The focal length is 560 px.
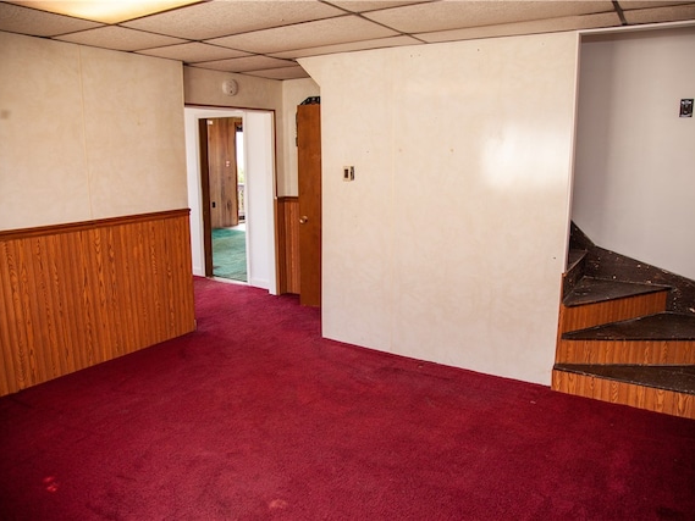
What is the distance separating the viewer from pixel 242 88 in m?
5.62

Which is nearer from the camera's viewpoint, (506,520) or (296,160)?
(506,520)

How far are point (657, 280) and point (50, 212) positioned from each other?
4.55 meters

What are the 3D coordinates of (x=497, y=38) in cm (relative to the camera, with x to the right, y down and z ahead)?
(102, -151, 376)

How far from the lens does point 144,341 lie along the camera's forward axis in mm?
4728

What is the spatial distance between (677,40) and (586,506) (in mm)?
3298

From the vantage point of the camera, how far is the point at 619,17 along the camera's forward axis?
321 cm

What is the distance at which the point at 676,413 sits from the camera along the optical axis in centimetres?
341

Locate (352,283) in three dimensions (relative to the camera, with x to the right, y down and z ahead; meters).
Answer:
(0.04, 0.20, 4.76)

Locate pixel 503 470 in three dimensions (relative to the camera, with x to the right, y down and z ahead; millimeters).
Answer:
(816, 1096, 2892)

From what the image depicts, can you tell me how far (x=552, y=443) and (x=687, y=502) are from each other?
707mm

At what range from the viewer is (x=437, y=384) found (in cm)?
398

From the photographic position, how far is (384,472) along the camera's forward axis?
289 centimetres

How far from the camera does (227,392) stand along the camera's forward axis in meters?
3.85

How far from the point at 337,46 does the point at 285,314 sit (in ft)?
8.94

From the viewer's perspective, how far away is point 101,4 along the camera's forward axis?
2992mm

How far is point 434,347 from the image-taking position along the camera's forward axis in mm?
4395

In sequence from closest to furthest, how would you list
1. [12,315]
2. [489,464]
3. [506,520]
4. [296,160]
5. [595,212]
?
1. [506,520]
2. [489,464]
3. [12,315]
4. [595,212]
5. [296,160]

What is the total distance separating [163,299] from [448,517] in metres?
3.20

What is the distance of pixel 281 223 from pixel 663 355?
4110 millimetres

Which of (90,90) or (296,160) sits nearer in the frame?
(90,90)

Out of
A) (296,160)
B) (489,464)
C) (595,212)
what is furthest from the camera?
(296,160)

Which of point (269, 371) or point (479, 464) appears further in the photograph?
point (269, 371)
